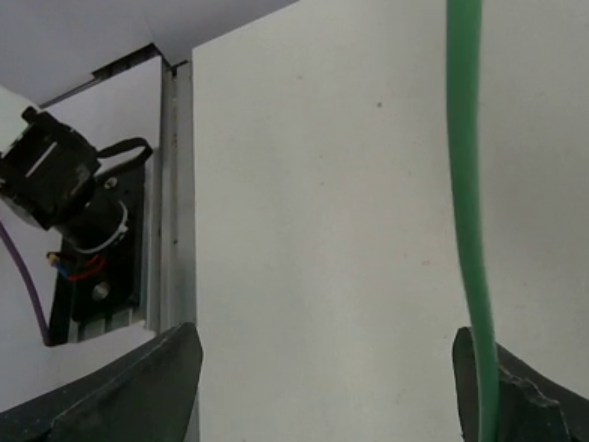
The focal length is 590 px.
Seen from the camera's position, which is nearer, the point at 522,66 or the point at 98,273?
the point at 522,66

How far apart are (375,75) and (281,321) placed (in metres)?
0.287

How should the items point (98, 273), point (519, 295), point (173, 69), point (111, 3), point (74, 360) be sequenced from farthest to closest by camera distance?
1. point (173, 69)
2. point (111, 3)
3. point (98, 273)
4. point (74, 360)
5. point (519, 295)

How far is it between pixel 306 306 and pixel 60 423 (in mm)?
393

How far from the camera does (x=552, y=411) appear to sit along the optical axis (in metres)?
0.083

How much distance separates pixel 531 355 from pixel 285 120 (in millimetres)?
365

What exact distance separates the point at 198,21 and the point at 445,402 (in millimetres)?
623

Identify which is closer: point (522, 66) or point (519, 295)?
point (519, 295)

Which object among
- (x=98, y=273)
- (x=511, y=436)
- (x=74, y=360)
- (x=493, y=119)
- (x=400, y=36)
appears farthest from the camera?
(x=400, y=36)

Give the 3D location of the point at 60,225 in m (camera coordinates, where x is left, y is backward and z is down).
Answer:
(0.217, -0.571, 0.006)

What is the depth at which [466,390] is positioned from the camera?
0.137 metres

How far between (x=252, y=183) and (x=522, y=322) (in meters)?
0.305

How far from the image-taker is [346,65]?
0.647 metres

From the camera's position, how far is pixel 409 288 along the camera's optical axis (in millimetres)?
442

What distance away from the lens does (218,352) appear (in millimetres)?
483

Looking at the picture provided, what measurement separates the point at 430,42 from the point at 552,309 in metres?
0.335

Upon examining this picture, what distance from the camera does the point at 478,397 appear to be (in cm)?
12.0

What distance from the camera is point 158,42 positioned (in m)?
0.829

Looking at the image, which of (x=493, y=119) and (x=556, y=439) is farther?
(x=493, y=119)

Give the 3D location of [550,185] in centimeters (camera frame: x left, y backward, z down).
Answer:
(-20.0, -44.5, -2.8)

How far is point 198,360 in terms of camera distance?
149mm

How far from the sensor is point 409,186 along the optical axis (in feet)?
1.659

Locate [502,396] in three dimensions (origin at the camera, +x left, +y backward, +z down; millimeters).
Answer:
(-38, -102, 32)
